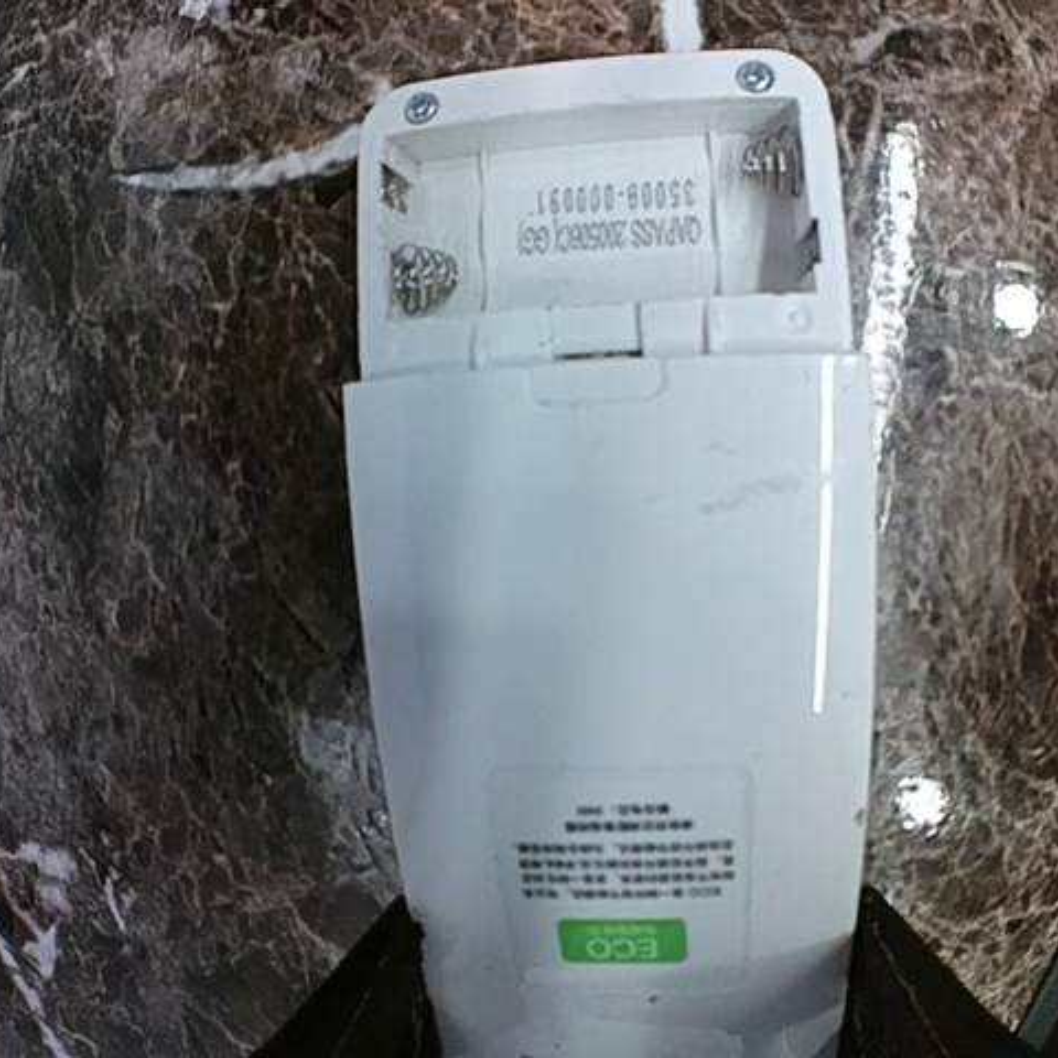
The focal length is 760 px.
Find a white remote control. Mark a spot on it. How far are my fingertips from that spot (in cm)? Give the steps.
Where the fingertips would meet: pixel (638, 932), depth ≈ 9.2 cm
White remote control: pixel (607, 662), depth ≈ 7.6 cm
Ahead = object depth - fingertip depth = 7.6 - 9.2 = -1.6 cm
Right of the fingertips ≈ -0.4 cm
Down from the fingertips ≈ -4.1 cm
Distance = √(ahead² + right² + down²) = √((-1.6)² + (-0.4)² + (-4.1)²) = 4.4 cm
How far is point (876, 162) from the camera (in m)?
0.093
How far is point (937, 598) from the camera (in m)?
0.102
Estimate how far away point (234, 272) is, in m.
0.095
